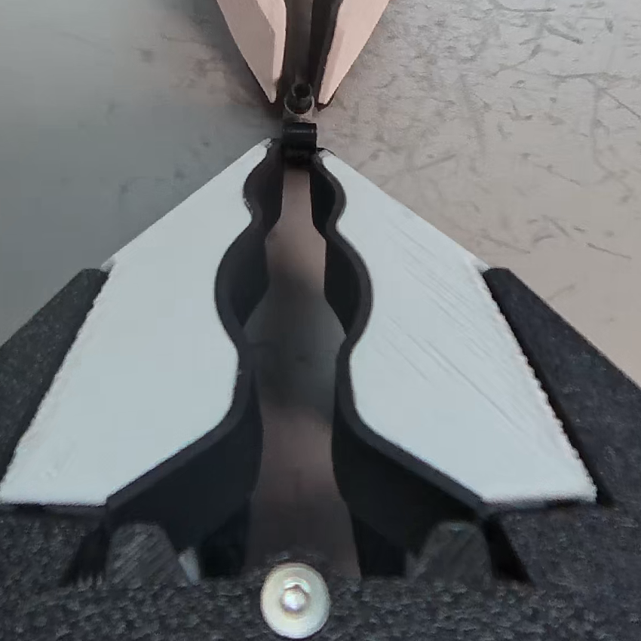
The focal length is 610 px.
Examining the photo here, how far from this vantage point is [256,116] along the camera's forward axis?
14.8cm

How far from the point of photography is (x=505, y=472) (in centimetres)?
7.1

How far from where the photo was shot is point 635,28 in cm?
16.4

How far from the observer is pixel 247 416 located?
7.7cm

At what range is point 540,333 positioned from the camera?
0.086 meters

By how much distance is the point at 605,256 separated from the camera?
163 millimetres

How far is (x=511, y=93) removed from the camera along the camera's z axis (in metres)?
0.159

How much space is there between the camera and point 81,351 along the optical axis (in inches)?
3.22
